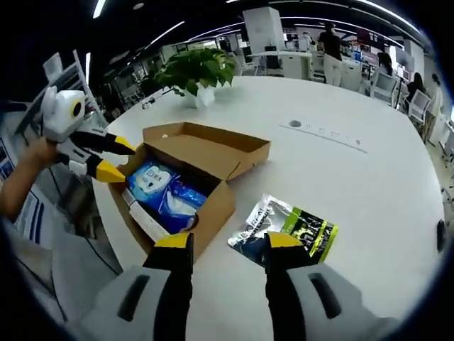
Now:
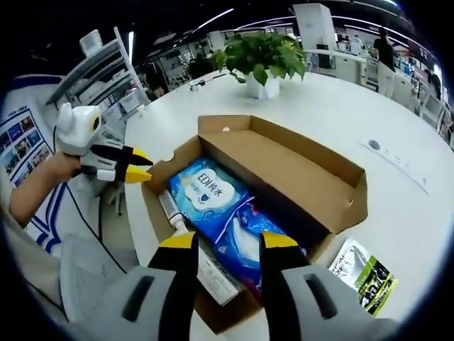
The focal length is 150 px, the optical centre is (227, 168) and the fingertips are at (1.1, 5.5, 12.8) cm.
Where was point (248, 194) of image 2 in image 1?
[177, 174]
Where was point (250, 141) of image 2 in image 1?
[182, 141]
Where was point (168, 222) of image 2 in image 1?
[129, 208]
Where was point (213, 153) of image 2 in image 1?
[155, 154]
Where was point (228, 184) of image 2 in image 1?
[166, 172]
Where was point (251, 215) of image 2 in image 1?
[181, 188]
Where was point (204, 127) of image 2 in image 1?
[148, 136]
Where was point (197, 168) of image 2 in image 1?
[146, 167]
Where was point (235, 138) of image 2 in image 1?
[171, 141]
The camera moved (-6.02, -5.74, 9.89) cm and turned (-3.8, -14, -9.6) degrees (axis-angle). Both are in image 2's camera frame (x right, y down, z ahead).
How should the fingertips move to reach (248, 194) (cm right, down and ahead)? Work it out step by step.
Same point in image 1: (177, 174)
Lens distortion: small
Corrected for the turn = (177, 174) rotated by (3.8, 14, 9.6) degrees = (216, 159)
Disparity in y = 159 - 194 = -35 px
Pixels from centre = 159 - 168 = -9 px
Depth = (focal length * move down - pixels from centre * move ahead) / disparity = (150 * (-5.74) - (-9) * 9.89) / (-35) = (-861 - (-89.01)) / (-35) = -771.99 / (-35) = 22.1 cm
Right of the camera = (x - centre x) * depth / focal length = (248 - 227) * 22.1 / 150 = 3.1 cm
Down from the camera = (y - centre y) * depth / focal length = (194 - 168) * 22.1 / 150 = 3.8 cm
From the fingertips = (right, down, depth) - fingertips = (3.1, 3.8, 22.1) - (1.1, 5.5, 12.8) = (2.0, -1.7, 9.3) cm
Between the fingers? no
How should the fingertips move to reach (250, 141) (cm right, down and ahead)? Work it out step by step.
Same point in image 1: (182, 141)
Lens distortion: too large to triangulate
Estimated depth ~ 30.4 cm
Right of the camera ~ 4.8 cm
Down from the camera ~ -5.4 cm
From the fingertips = (right, down, depth) - fingertips = (4.8, -5.4, 30.4) - (1.1, 5.5, 12.8) = (3.7, -10.9, 17.6) cm
Between the fingers? no
